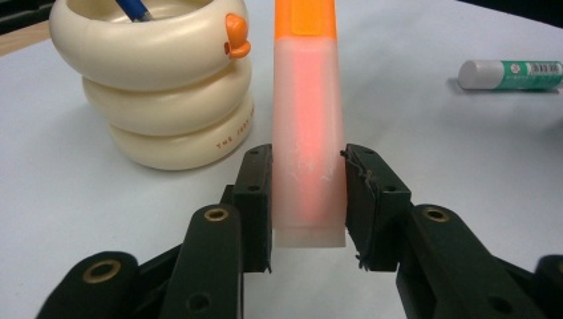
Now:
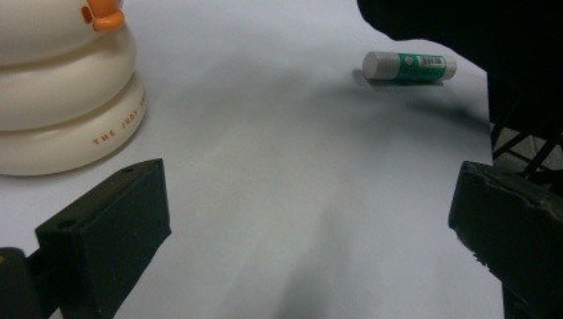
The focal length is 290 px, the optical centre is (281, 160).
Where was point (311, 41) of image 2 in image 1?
[402, 51]
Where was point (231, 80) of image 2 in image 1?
hidden
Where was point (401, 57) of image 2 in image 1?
[506, 65]
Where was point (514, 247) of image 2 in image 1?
on the gripper
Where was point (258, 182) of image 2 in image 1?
hidden
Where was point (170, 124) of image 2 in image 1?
[271, 132]
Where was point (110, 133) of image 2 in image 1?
[229, 139]
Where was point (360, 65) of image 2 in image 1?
[456, 74]
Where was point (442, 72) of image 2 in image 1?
[559, 80]
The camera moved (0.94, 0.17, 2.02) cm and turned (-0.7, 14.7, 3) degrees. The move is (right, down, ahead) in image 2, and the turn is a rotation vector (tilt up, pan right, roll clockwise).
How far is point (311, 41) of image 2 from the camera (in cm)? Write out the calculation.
Match in image 1: (402, 51)
Lens distortion: small
Without the rotation = (402, 51) rotated by (0.7, -14.7, -3) degrees = (316, 50)
Parallax in y = 50 - 41 = 9 px, too small to triangulate
Estimated depth ≈ 31.4 cm
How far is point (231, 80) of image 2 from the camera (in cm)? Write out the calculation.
Match in image 1: hidden, so can't triangulate
Estimated depth ≈ 24.3 cm
